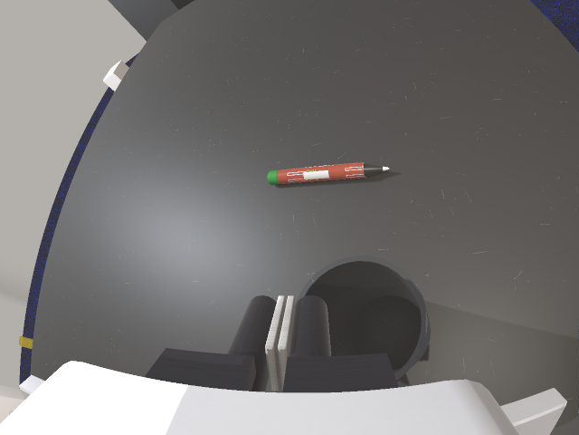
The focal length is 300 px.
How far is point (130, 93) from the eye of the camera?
0.789 m

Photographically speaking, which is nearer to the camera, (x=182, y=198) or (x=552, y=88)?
(x=552, y=88)

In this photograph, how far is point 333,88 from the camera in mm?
381

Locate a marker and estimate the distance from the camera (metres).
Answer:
(324, 173), 0.310 metres

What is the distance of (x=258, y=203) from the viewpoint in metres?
0.354

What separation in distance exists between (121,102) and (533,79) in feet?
3.292

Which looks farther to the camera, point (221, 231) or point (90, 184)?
point (90, 184)

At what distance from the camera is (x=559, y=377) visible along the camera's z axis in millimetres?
144

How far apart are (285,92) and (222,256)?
253 millimetres

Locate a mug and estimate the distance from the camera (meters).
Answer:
(373,310), 0.241 meters

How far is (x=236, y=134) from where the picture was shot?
16.94 inches

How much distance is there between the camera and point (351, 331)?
241 mm

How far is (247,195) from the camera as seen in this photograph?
36.8 centimetres

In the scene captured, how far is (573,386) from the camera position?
13.4cm

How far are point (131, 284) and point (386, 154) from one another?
0.398 meters

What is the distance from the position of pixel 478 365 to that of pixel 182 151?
50.0cm

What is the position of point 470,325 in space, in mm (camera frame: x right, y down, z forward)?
(145, 88, 201)

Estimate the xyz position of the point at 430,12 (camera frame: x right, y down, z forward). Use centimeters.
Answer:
(22.1, -33.5, 37.0)

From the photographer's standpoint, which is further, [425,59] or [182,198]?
[182,198]
